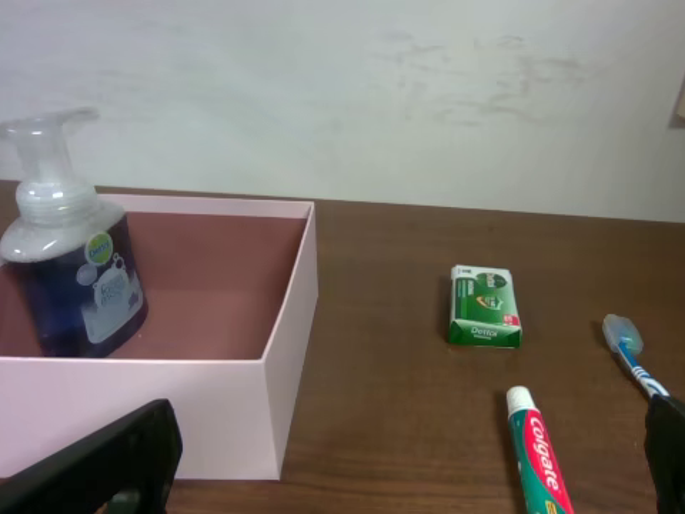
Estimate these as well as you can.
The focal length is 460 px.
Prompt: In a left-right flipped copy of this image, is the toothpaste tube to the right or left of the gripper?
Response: Left

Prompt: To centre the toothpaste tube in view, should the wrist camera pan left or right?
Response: Right

